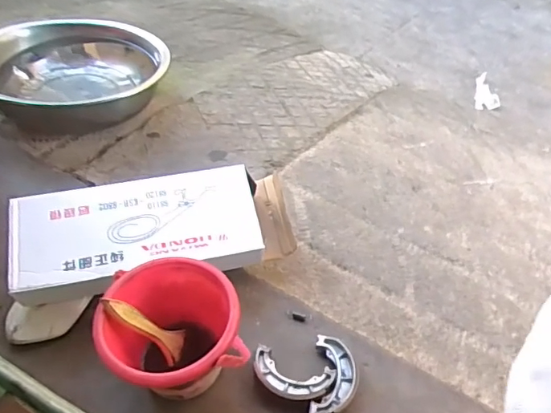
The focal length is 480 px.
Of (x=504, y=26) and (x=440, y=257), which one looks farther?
(x=504, y=26)

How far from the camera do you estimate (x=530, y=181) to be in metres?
1.047

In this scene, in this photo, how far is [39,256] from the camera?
0.640 m

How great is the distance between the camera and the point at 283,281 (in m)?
0.738

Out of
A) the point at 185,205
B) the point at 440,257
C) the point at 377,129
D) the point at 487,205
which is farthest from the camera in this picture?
the point at 377,129

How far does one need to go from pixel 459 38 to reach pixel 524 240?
3.656 ft

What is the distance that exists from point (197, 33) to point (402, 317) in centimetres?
110.9

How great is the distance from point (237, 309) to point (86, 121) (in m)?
0.565

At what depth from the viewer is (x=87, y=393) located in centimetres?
62.3

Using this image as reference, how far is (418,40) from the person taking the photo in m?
1.707

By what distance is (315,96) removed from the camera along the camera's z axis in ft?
3.915

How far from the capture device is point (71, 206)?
2.242ft

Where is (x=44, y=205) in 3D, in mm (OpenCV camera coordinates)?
(-308, 0, 678)

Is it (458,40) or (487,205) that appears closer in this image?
(487,205)

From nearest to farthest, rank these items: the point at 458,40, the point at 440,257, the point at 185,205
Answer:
the point at 185,205
the point at 440,257
the point at 458,40

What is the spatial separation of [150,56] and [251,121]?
263 millimetres

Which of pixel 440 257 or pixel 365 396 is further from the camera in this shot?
pixel 440 257

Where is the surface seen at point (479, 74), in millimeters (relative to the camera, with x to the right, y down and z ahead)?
(673, -435, 1568)

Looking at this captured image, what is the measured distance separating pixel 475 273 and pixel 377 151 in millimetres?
366

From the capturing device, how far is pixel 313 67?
53.98 inches

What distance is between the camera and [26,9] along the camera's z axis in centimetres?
154.6

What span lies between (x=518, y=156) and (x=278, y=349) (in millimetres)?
829

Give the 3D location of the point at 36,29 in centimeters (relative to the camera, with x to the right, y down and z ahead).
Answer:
(-50.5, -37.6, 108.7)
